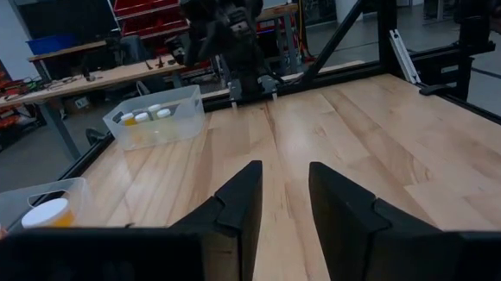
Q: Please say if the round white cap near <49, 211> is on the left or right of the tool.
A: Horizontally, the round white cap near <49, 211> is offset from the gripper to the left.
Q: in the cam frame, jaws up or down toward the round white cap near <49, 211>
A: For the jaws to point directly at the round white cap near <49, 211>, the camera frame direction is down.
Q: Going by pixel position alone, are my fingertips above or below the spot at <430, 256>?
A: The fingertips appear above the spot at <430, 256> in the picture.
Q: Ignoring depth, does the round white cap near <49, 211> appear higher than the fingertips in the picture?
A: No.
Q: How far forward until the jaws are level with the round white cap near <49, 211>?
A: To be level with the round white cap near <49, 211>, the gripper must still advance 6.3 inches.
